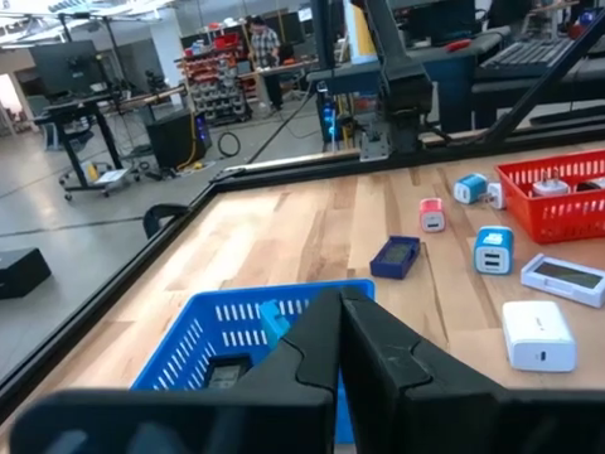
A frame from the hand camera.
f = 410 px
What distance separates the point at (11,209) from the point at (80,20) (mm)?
2184 mm
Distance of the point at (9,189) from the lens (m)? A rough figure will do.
4.82 m
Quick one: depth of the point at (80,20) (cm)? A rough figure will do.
445 cm
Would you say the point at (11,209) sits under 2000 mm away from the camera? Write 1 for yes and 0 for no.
0
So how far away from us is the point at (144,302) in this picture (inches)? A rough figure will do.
18 in
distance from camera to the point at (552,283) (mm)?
342 mm
